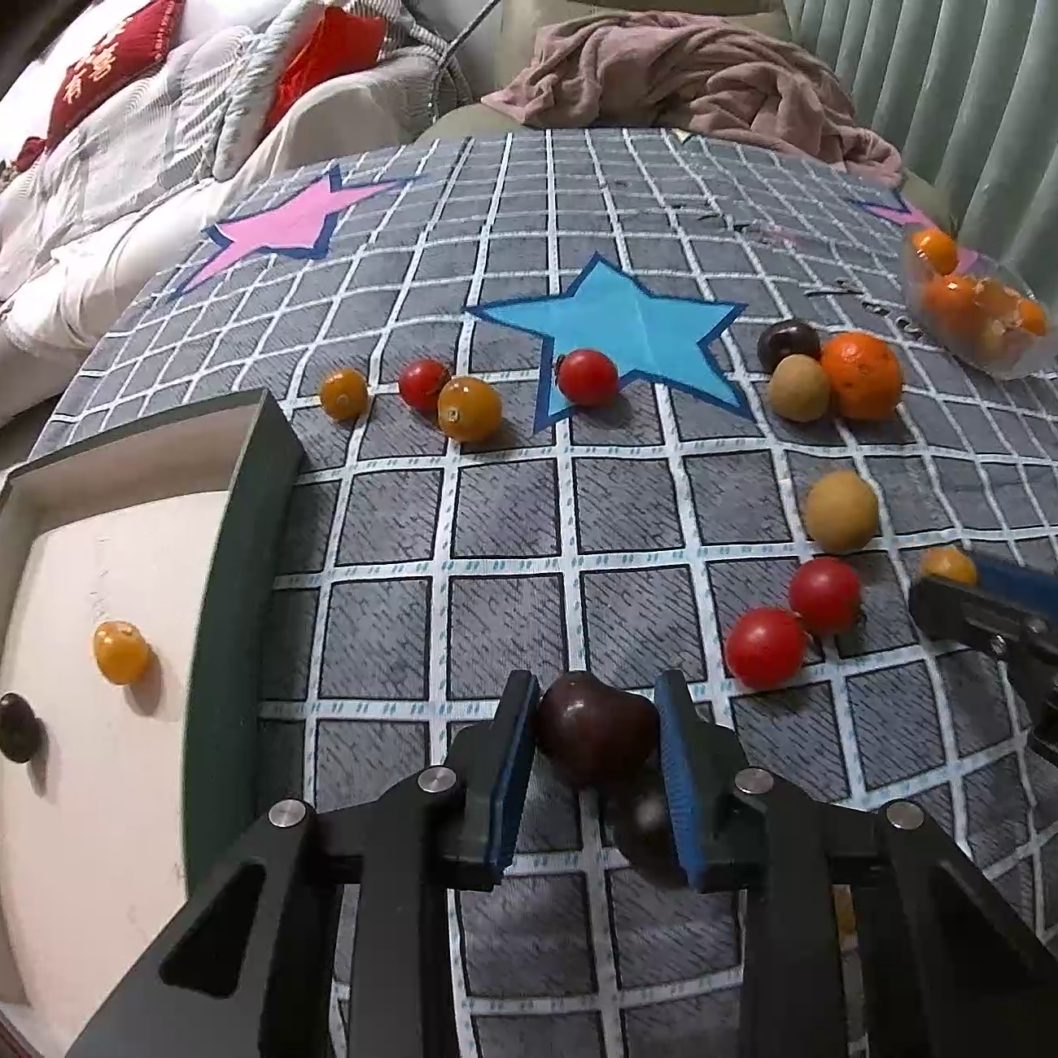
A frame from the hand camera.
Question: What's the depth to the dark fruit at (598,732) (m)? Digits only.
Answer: 0.103

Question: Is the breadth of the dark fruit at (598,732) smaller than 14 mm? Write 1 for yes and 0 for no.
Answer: 0

